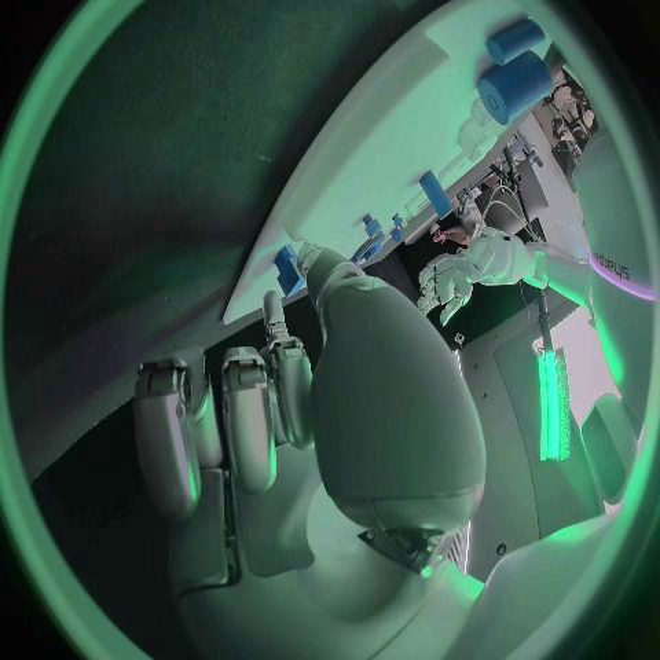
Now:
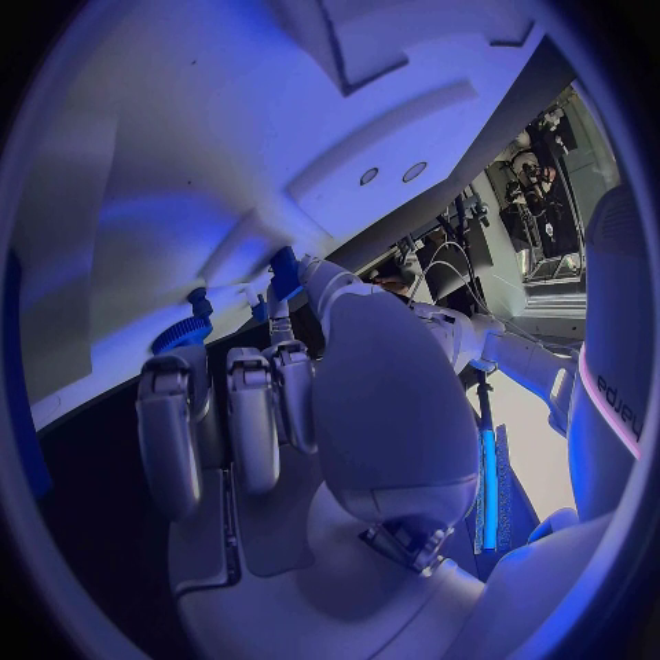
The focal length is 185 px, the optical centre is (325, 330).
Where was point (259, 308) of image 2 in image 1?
[397, 235]
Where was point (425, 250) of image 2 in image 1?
[482, 197]
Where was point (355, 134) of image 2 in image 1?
[459, 154]
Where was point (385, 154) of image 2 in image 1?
[468, 159]
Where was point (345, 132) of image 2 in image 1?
[457, 155]
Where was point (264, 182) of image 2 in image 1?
[436, 172]
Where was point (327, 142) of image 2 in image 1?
[453, 159]
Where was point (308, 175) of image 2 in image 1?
[446, 169]
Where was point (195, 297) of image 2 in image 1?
[395, 217]
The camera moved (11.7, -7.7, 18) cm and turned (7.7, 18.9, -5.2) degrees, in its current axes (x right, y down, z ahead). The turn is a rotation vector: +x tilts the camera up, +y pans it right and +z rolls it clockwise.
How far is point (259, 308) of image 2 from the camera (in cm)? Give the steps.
In image 1: (397, 235)
Lens distortion: too large to triangulate
Depth by eye ≈ 21.4 cm
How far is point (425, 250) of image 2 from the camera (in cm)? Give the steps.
In image 1: (482, 197)
Lens distortion: too large to triangulate
Depth by eye ≈ 118.5 cm
